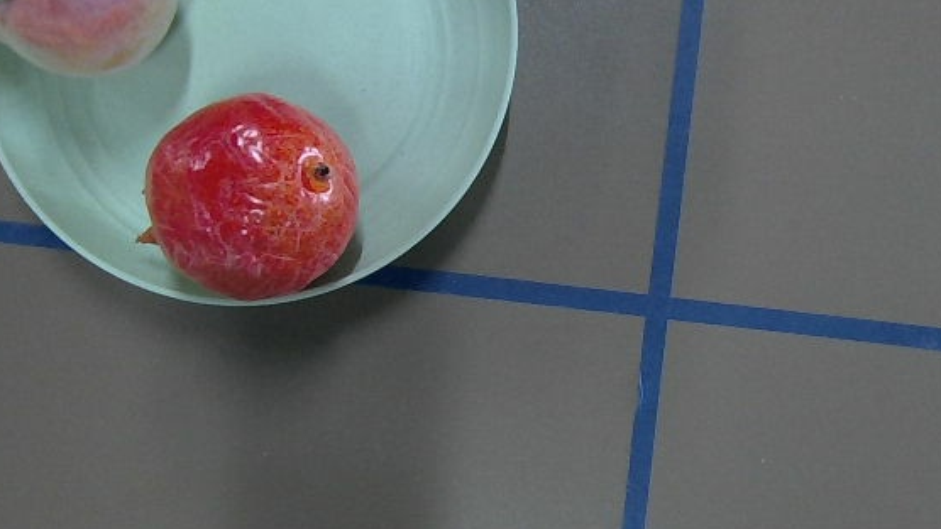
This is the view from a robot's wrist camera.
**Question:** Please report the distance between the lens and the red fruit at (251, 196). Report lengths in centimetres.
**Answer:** 28.1 cm.

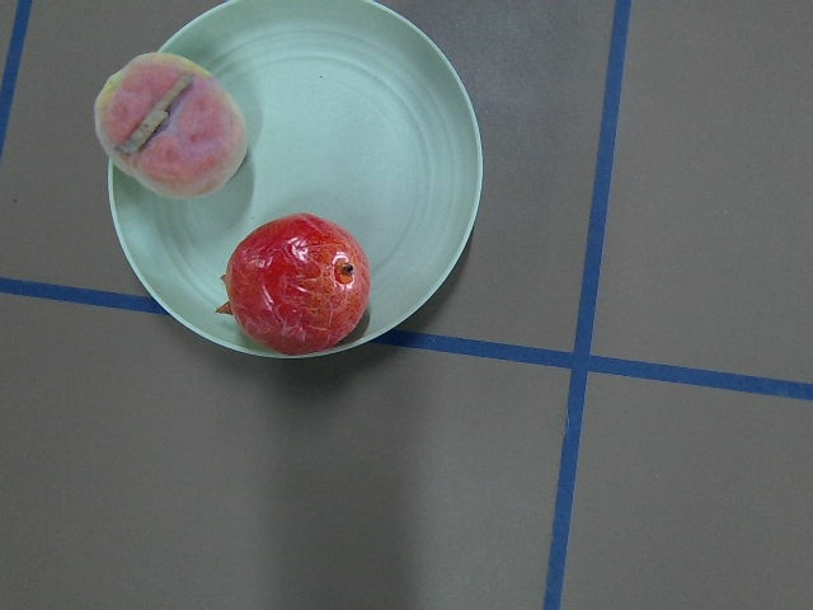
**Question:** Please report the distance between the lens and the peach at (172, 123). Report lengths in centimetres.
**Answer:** 31.9 cm.

